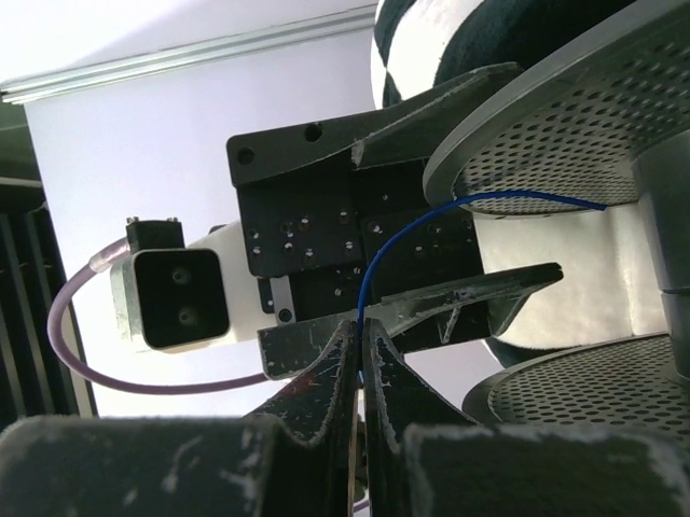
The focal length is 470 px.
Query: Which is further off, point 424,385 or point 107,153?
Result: point 107,153
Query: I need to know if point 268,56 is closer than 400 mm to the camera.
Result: No.
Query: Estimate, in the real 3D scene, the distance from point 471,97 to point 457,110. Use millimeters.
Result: 7
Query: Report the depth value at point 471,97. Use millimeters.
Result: 144
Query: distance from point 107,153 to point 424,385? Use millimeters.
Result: 1024
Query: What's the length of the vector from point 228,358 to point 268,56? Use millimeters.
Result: 610
